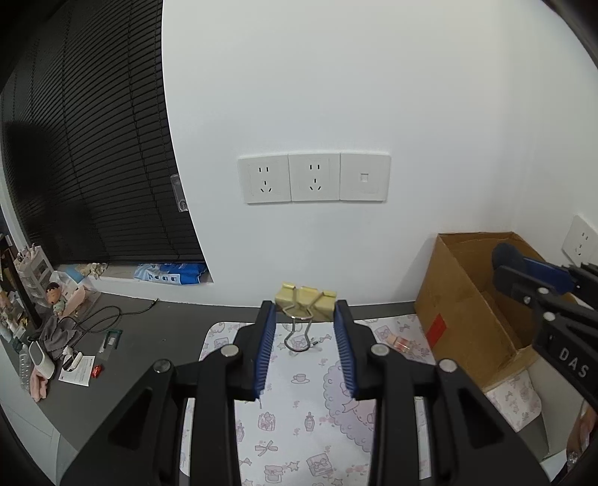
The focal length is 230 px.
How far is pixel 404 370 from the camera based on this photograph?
0.214 feet

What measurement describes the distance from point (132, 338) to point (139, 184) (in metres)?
0.399

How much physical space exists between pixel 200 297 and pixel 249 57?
0.542 m

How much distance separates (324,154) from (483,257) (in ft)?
1.493

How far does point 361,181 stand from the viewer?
364mm

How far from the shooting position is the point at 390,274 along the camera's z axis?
1.597 ft

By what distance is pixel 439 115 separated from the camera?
0.288m

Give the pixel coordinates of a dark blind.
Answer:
[93,168]

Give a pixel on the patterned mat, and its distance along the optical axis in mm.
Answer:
[299, 411], 340 mm

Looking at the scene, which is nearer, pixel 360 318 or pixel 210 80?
pixel 210 80

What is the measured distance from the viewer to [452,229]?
414mm

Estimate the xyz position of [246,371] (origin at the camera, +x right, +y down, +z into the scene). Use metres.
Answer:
(-0.021, 0.044, 0.071)

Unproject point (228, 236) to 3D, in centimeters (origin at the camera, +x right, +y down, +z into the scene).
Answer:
(-15.2, -2.1, 43.7)

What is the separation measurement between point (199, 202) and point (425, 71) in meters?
0.456

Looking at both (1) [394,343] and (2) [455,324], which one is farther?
(1) [394,343]

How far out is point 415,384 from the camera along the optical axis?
63mm

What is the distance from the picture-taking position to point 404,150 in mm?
330

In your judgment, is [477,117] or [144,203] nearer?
[477,117]

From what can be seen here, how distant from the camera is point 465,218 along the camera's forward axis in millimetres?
396

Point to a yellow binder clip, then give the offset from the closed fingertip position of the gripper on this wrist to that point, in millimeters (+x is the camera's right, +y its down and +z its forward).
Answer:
(305, 296), offset (0, -8, -5)
